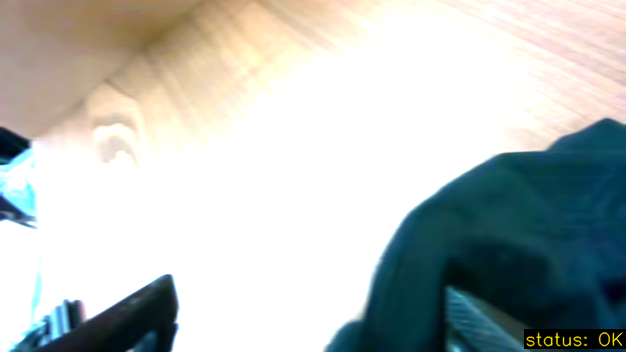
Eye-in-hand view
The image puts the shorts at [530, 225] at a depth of 0.27m.
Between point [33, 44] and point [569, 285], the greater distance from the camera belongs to point [33, 44].
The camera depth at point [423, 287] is 0.28m.
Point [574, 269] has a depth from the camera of 0.24m.
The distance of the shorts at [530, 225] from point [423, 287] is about 0.10m.
